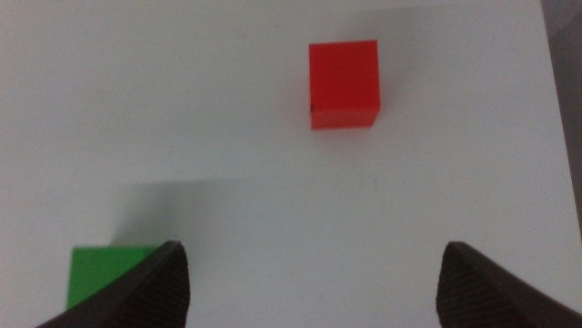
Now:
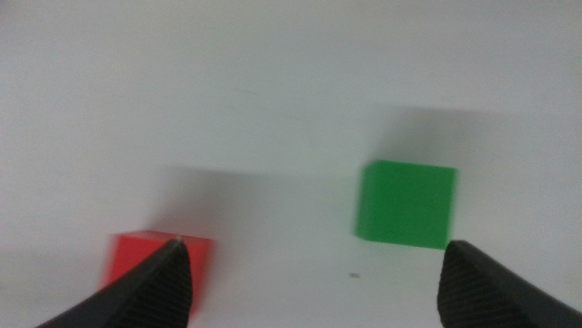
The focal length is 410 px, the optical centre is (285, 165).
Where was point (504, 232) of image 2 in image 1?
[247, 278]
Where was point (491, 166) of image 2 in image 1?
[236, 215]
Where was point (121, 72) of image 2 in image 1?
out of view
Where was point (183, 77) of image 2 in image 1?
out of view
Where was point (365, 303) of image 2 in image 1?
out of view
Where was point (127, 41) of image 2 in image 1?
out of view
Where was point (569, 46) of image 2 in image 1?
hidden
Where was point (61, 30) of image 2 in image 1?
out of view
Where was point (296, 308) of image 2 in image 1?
out of view
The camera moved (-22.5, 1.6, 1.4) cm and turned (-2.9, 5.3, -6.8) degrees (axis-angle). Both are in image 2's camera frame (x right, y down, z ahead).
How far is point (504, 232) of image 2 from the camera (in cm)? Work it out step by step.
In image 1: (247, 278)
Lens distortion: small
With the camera's turn undone = (247, 278) rotated by (2.9, -5.3, 6.8) degrees = (197, 250)
Shift in x = 197 - 504 = -307 px
Pixels from centre = 197 - 285 = -88 px
Depth = (focal length · move right - pixels from centre · move ahead) / shift = (410 · (-22.5) - (-88) · 1.4) / (-307) = (-9225 - (-123.2)) / (-307) = -9101.8 / (-307) = 29.6 cm
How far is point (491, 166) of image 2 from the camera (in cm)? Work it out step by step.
In image 1: (236, 215)
Lens distortion: small
With the camera's turn undone = (236, 215) rotated by (2.9, -5.3, 6.8) degrees = (193, 186)
Shift in x = 193 - 491 = -298 px
Pixels from centre = 193 - 285 = -92 px
Depth = (focal length · move right - pixels from centre · move ahead) / shift = (410 · (-22.5) - (-92) · 1.4) / (-298) = (-9225 - (-128.8)) / (-298) = -9096.2 / (-298) = 30.5 cm
